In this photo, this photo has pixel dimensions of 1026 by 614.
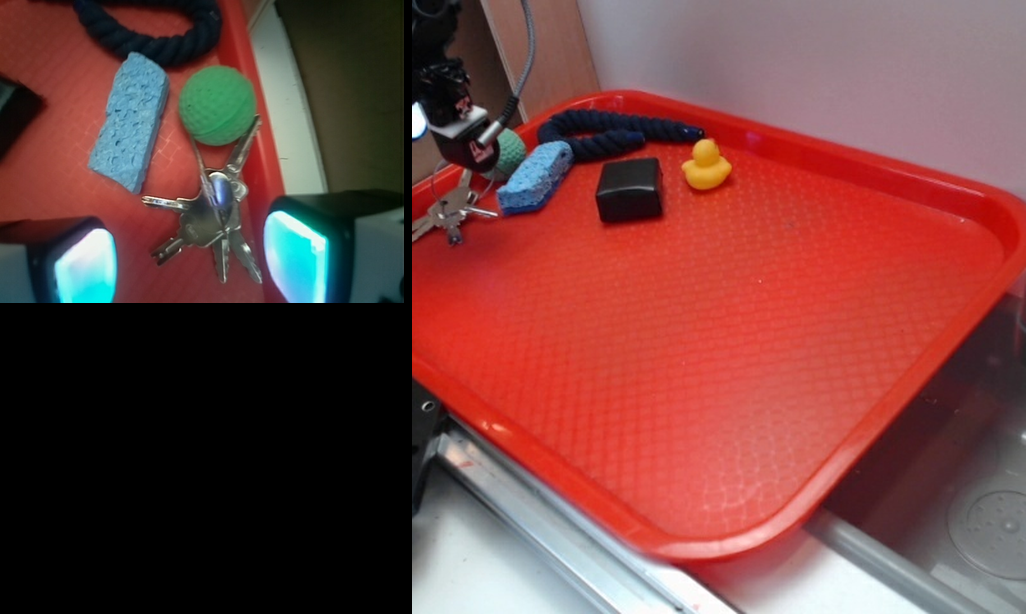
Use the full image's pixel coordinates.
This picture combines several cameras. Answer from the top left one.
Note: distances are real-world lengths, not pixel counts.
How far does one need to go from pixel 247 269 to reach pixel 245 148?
0.241 feet

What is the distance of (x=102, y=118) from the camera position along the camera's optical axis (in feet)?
0.395

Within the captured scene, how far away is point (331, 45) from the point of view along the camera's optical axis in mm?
124

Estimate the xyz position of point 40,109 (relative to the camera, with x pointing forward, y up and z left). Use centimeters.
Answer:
(11.4, 2.5, 9.5)

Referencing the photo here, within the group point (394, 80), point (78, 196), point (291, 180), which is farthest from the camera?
point (291, 180)

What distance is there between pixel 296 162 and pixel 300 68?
0.068 m

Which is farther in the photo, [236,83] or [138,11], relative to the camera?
[138,11]

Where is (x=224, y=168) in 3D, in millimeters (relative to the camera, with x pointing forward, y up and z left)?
(122, -10, -13)

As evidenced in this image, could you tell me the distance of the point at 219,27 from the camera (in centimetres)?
12.6

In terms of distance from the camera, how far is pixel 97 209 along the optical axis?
0.374 ft

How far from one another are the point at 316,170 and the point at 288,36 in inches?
4.00

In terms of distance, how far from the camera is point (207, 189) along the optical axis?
11.8cm

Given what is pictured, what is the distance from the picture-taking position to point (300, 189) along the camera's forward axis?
14.3 centimetres

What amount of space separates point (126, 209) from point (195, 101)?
7.2cm

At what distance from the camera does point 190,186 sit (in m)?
0.125

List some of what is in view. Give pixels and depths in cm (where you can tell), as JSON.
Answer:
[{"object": "green ball", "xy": [218, 105], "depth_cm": 9.5}, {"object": "dark blue rope", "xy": [165, 51]}, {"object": "blue sponge", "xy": [129, 123], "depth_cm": 10.3}, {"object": "silver keys", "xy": [212, 218], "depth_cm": 11.8}]

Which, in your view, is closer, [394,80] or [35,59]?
[394,80]

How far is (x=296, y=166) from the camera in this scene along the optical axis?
14.5 centimetres
